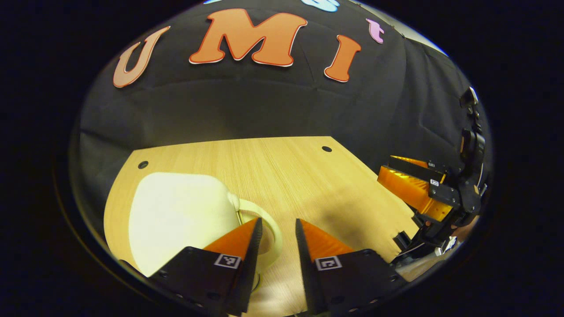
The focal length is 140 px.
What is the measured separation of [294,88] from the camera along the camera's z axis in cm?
50.2

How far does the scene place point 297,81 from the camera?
480 mm

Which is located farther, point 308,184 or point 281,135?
point 281,135

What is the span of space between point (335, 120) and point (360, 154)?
435mm

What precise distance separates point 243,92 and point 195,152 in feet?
1.106

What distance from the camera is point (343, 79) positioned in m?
0.512

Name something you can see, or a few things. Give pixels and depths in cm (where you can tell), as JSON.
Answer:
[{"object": "small cream-white suitcase", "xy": [179, 215]}, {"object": "wooden table", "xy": [286, 175], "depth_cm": 50.0}]

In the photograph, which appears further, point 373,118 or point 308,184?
point 373,118

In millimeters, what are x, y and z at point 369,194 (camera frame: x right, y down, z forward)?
(352, 157, 462)

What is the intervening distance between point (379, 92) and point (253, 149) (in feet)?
2.636

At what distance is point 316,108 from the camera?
0.609 meters

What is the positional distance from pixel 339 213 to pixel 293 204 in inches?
5.91

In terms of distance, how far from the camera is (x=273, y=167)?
523 millimetres

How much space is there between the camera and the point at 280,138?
0.692 meters

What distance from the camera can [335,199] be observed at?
0.433 metres

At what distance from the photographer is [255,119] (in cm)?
56.7

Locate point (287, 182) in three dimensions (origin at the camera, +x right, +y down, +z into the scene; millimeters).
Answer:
(21, 87, 474)

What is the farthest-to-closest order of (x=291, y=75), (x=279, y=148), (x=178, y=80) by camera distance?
(x=279, y=148) > (x=291, y=75) > (x=178, y=80)
